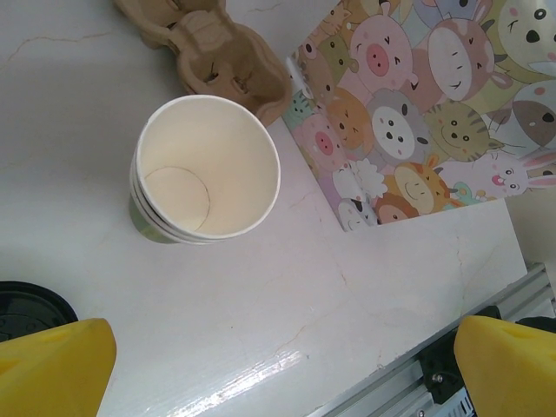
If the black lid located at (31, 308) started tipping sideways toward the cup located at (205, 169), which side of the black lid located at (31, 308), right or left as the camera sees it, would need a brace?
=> Right.
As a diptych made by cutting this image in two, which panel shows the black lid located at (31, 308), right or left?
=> Left.
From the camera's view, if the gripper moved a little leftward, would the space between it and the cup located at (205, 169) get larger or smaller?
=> Smaller.
